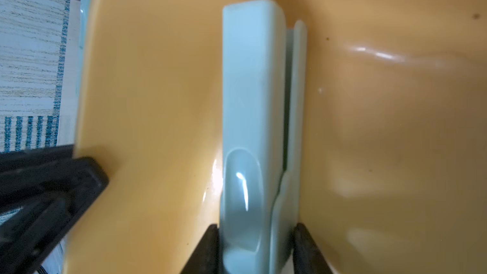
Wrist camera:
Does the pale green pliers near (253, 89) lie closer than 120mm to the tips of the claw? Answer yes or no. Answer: yes
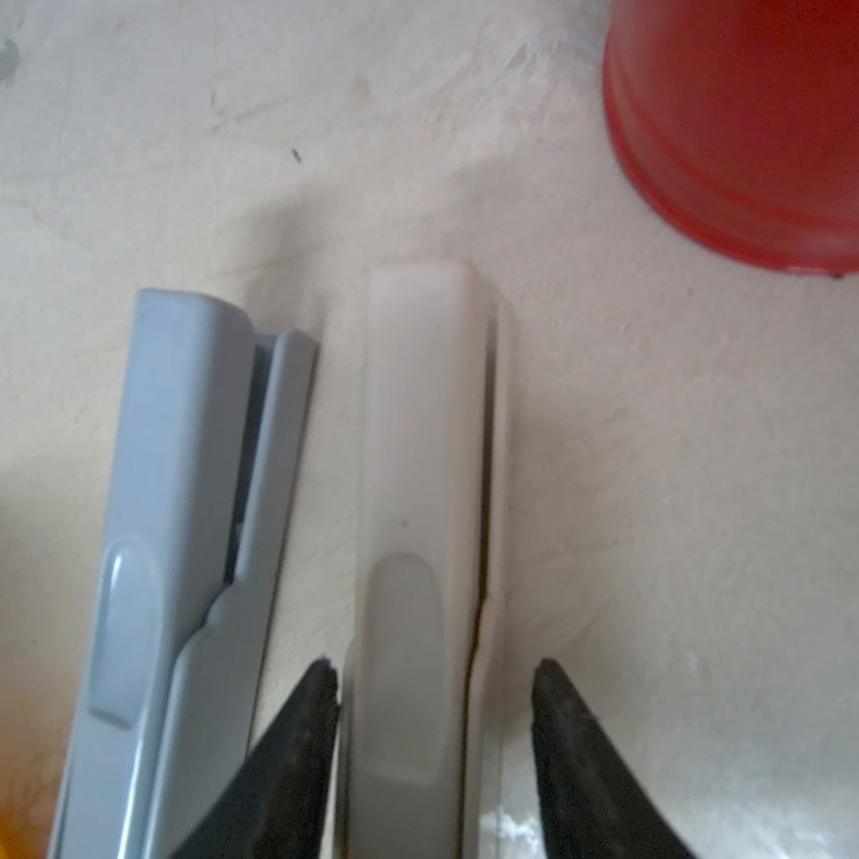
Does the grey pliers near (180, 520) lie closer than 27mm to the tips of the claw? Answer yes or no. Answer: no
